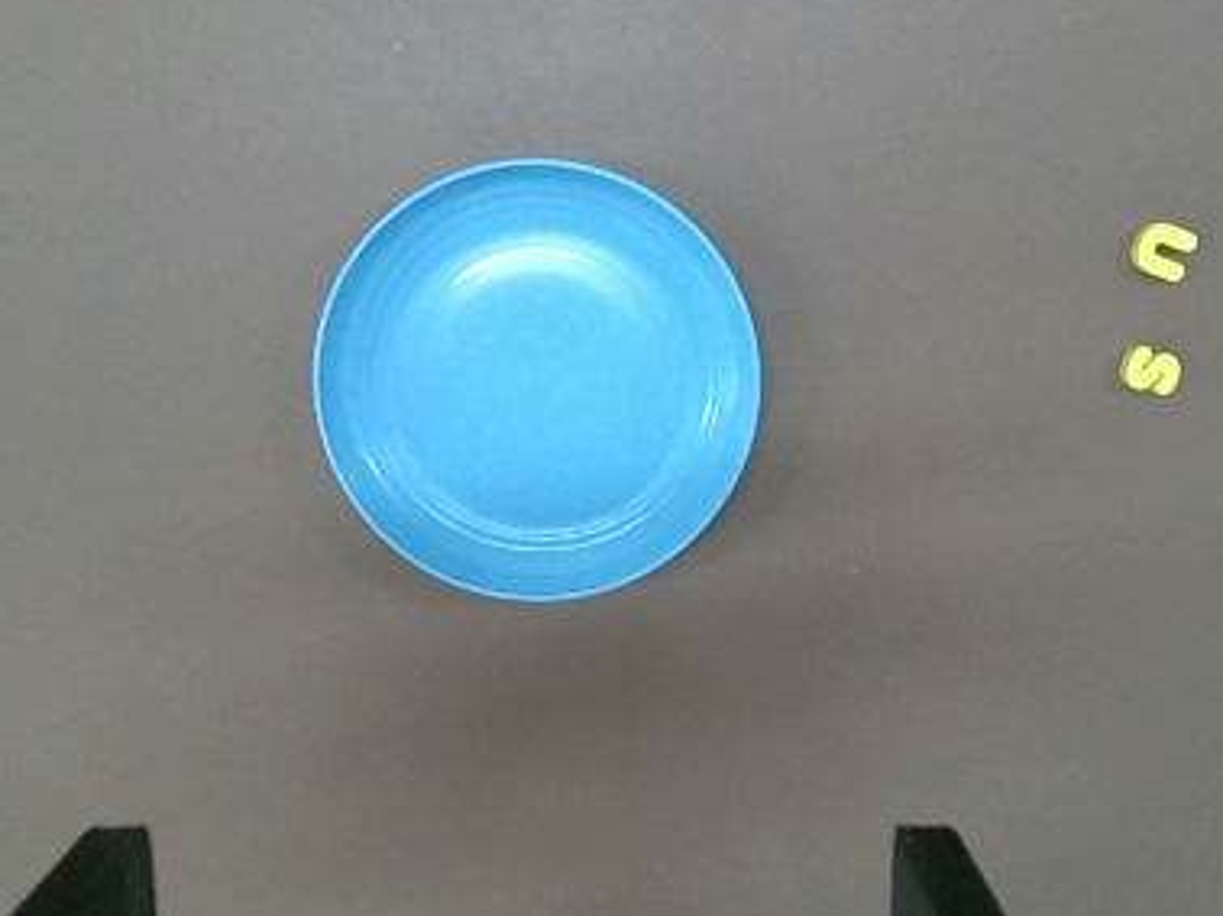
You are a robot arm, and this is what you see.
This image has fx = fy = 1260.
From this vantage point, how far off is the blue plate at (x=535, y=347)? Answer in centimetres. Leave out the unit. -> 57.1
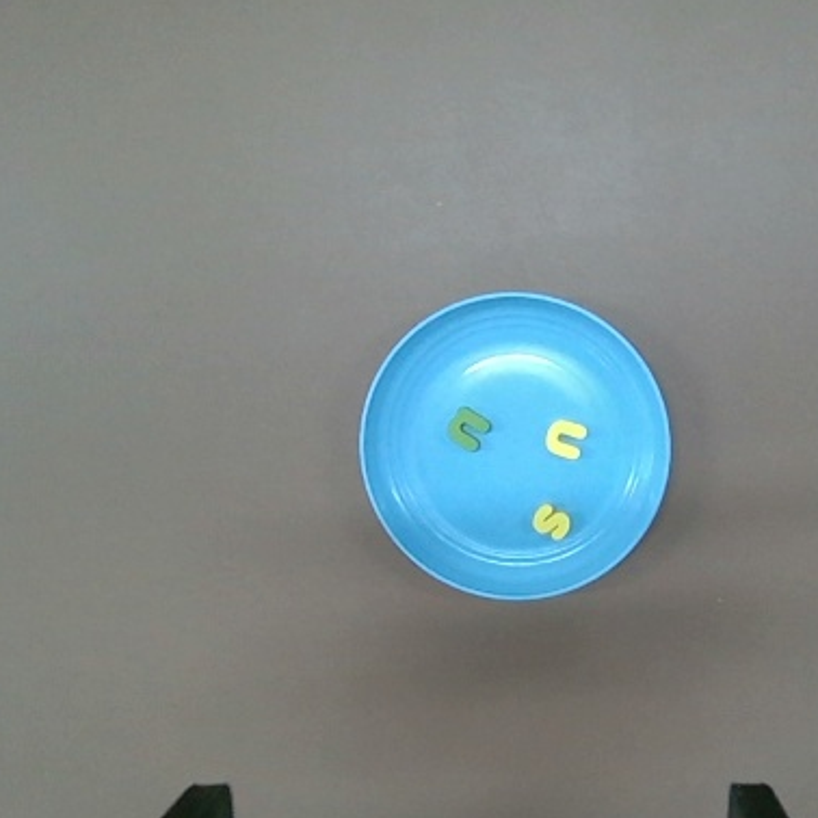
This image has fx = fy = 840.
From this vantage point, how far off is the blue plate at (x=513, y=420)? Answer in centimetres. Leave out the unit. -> 54.8
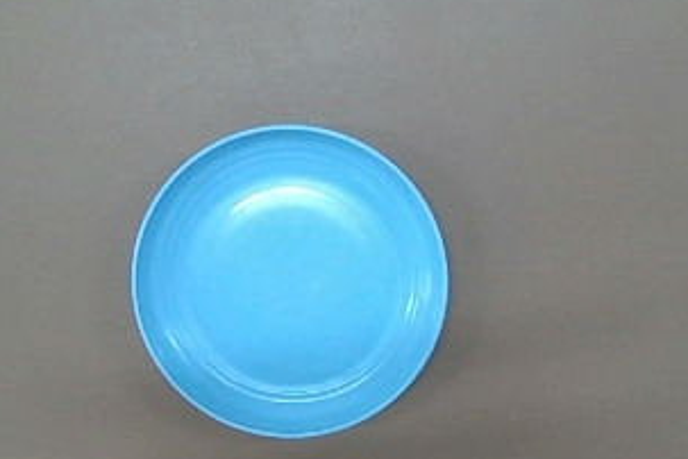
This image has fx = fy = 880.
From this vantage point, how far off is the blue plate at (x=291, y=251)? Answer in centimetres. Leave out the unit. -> 56.6
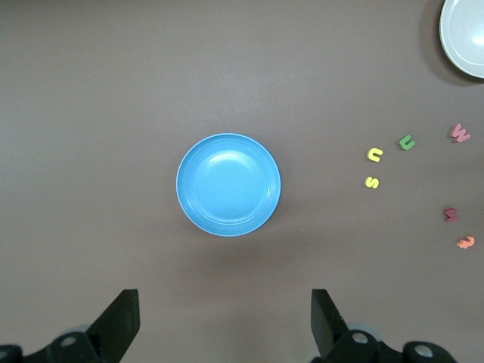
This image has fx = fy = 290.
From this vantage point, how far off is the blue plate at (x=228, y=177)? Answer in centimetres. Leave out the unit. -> 57.1
